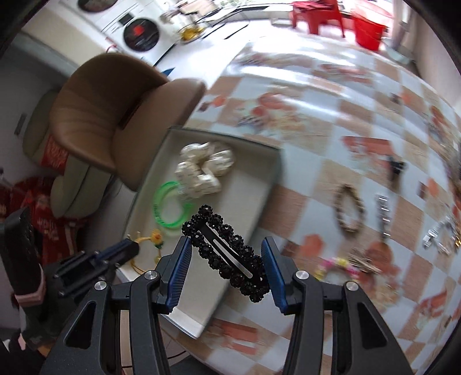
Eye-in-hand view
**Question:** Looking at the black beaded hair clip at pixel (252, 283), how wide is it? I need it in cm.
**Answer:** 2.9 cm, roughly.

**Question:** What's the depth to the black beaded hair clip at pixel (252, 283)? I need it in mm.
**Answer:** Close to 109 mm.

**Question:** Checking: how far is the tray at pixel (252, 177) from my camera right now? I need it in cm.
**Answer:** It's roughly 25.0 cm from the lens.

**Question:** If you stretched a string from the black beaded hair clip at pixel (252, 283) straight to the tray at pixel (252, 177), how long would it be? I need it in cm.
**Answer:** ~16.6 cm

